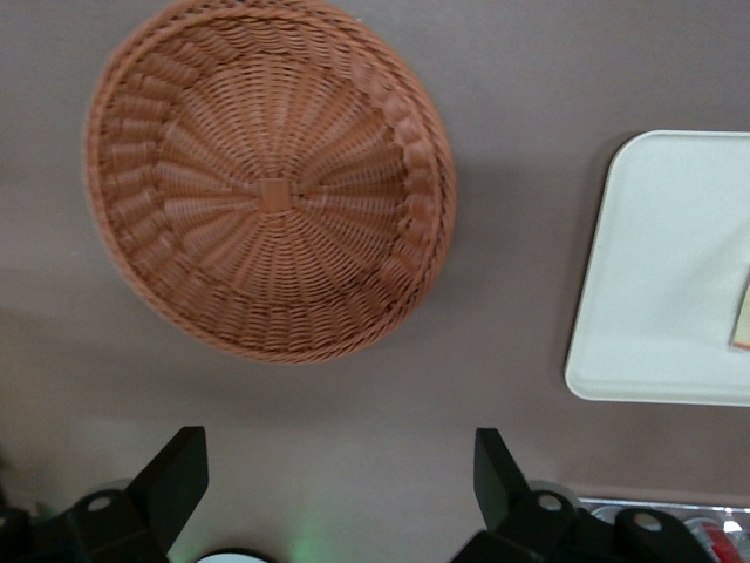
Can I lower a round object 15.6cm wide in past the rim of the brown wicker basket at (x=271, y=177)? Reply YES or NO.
YES
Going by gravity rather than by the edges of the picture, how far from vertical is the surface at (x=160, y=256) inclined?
approximately 33 degrees
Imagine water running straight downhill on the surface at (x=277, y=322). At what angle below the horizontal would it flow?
approximately 50 degrees
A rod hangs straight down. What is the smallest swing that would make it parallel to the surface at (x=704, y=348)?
approximately 90 degrees
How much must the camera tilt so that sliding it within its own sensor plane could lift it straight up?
approximately 66 degrees
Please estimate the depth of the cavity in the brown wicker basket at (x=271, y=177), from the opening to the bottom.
approximately 4.9cm
